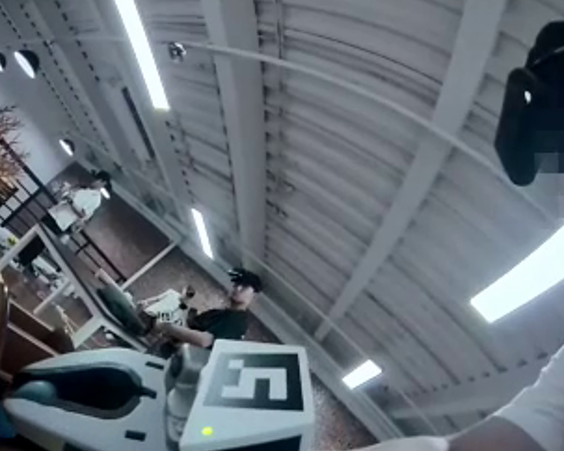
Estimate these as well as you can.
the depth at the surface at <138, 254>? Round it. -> 4.0 m.
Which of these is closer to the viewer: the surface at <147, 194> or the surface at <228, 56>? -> The surface at <228, 56>.
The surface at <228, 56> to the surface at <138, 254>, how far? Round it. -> 3.1 m.
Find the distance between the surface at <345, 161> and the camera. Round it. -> 2.5 m.
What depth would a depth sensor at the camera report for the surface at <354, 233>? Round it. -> 2.9 m.
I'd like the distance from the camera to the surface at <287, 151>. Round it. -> 2.9 m.
